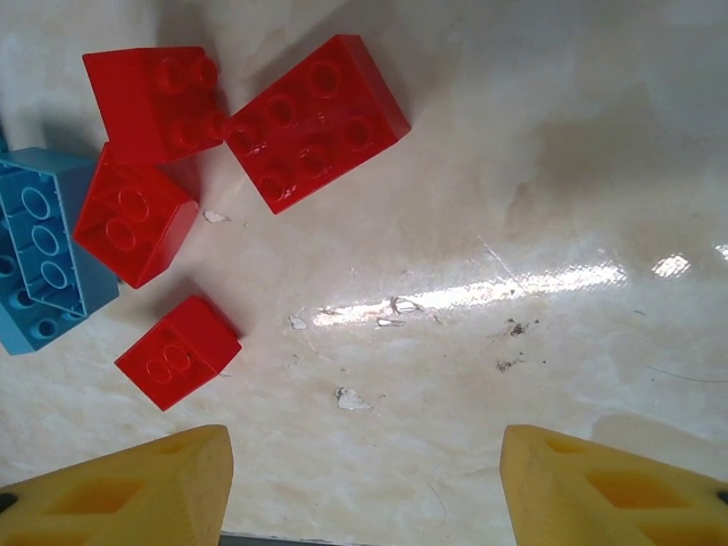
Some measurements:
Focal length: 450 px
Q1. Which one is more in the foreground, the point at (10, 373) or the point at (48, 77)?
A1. point at (48, 77)

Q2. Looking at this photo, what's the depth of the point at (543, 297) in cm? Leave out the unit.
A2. 15.1

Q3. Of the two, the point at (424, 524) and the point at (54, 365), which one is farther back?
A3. point at (54, 365)

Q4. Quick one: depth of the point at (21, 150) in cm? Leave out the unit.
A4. 17.3

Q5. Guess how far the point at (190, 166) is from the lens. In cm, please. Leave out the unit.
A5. 16.9

